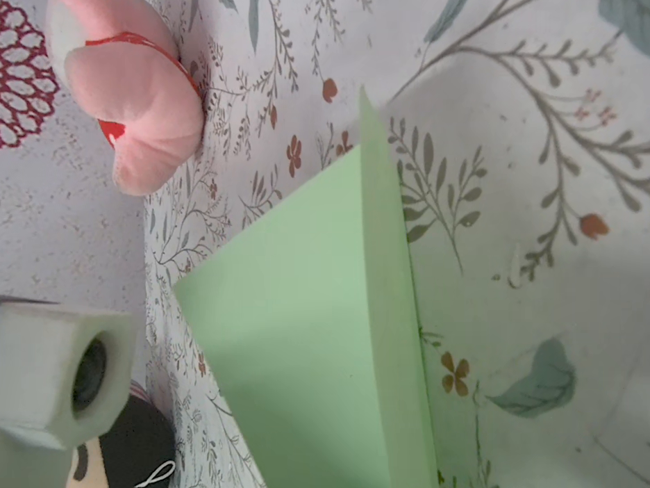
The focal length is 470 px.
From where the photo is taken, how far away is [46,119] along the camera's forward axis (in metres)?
0.591

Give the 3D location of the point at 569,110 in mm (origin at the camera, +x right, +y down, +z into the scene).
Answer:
(55, -28, 98)

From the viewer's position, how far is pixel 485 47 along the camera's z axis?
12.0 cm

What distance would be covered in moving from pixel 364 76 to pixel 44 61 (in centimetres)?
54.5

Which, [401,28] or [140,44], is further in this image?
[140,44]

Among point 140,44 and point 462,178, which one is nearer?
point 462,178

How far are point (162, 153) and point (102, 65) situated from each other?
0.059 meters

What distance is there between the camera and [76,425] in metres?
0.124

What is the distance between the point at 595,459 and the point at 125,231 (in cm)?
62.0

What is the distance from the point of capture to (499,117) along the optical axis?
0.116 meters

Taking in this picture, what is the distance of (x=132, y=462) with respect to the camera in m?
0.418

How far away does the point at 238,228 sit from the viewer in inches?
11.48

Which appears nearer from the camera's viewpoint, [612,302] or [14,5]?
[612,302]

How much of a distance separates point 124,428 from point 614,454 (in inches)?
16.57

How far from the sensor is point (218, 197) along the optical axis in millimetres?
327

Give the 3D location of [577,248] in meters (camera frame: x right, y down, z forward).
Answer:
(0.056, 0.001, 0.097)

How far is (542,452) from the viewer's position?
0.104m
